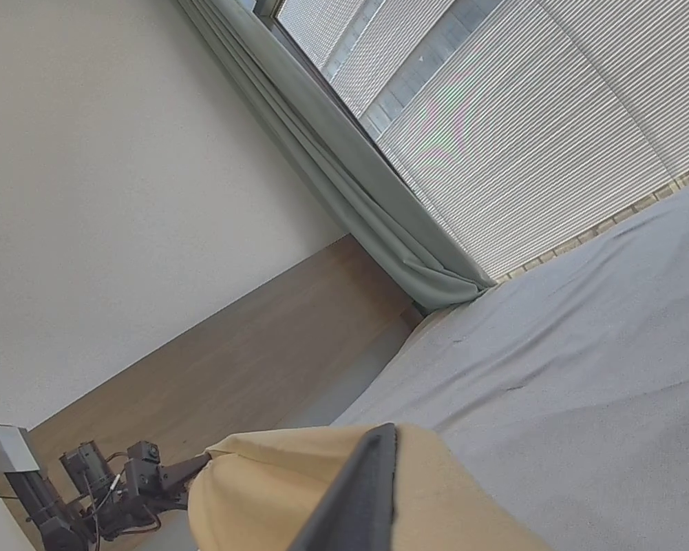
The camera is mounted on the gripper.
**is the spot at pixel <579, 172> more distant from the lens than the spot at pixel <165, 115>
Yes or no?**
No.

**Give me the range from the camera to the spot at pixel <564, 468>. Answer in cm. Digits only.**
32.8

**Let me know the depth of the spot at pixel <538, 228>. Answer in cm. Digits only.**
107.3

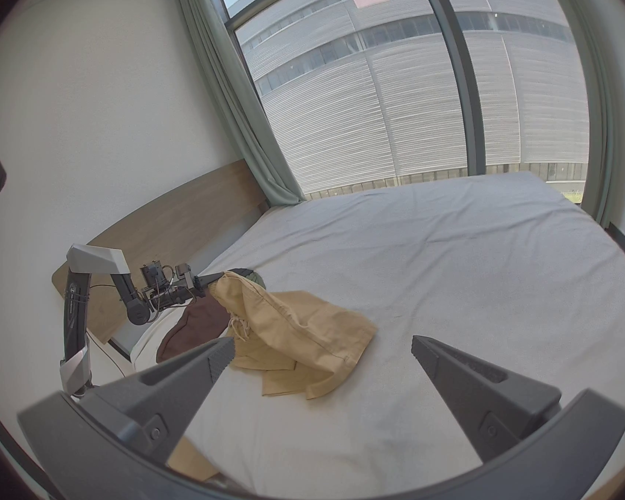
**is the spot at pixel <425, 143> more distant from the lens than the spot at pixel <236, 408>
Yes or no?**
Yes.

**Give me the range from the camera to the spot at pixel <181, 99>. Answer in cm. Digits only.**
96.0

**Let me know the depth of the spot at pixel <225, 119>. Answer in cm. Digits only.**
121.4

